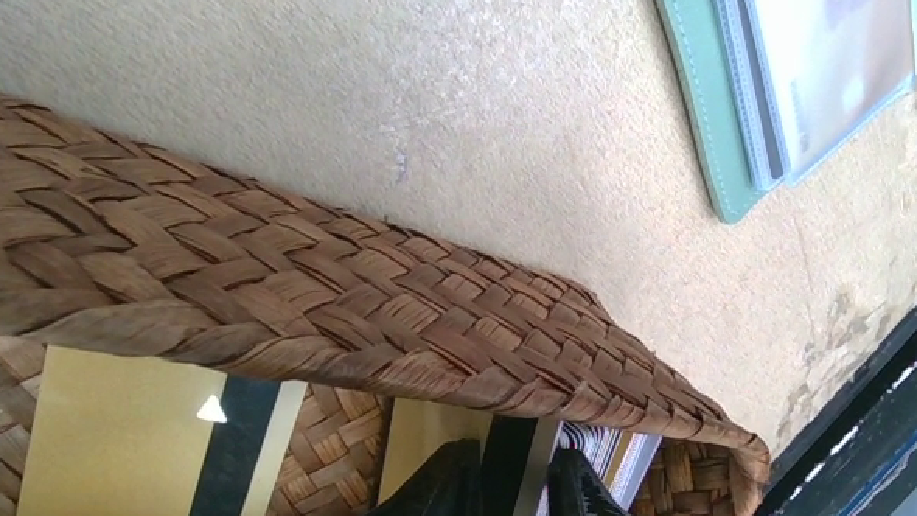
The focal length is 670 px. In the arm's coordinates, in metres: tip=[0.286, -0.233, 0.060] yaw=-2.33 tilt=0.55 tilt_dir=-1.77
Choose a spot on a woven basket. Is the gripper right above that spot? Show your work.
Woven basket: pixel (70, 238)
Where the gripper would land: (514, 457)
Error right in the picture ≈ -0.063 m
Error up in the picture ≈ 0.068 m
Picture right, in the arm's axes = (cos(yaw), sin(yaw)) = (cos(-2.33), sin(-2.33)) = (-0.688, -0.725)
Picture up, in the arm's axes = (-sin(yaw), cos(yaw)) = (0.725, -0.688)
Move = error right × picture right + error up × picture up = -0.063 × (-0.688, -0.725) + 0.068 × (0.725, -0.688) = (0.093, -0.001) m
New position = tip + move = (0.286, -0.233) + (0.093, -0.001) = (0.379, -0.234) m
Length of the move = √(0.093² + (-0.001)²) = 0.093 m
Lined up (within 0.02 m)? 0.093 ≥ 0.02, so no
